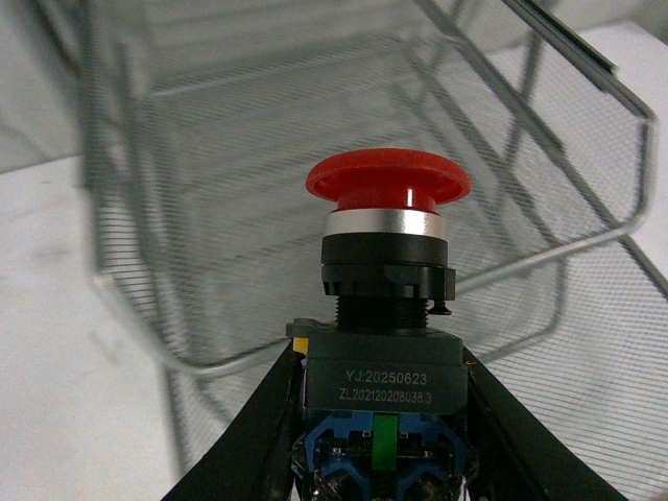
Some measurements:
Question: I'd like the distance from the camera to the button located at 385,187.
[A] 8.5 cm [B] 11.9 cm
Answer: [A]

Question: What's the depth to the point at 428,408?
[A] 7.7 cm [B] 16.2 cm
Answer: [A]

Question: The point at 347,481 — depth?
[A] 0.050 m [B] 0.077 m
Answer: [B]

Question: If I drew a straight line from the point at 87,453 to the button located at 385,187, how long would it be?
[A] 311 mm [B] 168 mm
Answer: [A]

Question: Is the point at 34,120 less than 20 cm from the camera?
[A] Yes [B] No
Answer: [B]

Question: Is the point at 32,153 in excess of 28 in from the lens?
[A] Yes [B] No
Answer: [B]

